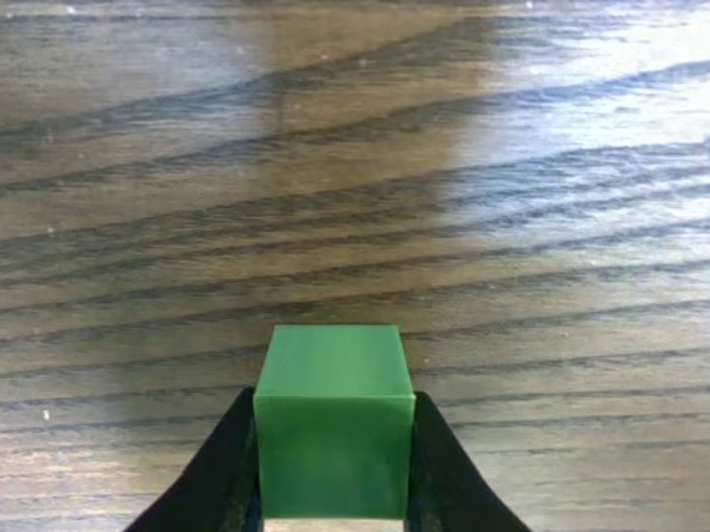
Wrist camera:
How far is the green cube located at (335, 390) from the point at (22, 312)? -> The real-world distance between the green cube located at (335, 390) and the point at (22, 312) is approximately 7.4 cm.
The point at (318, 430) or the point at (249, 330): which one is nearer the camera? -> Of the point at (318, 430) and the point at (249, 330), the one in front from the camera's view is the point at (318, 430).
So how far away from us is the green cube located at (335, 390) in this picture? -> Measured from the camera, the green cube located at (335, 390) is 7.7 cm away.
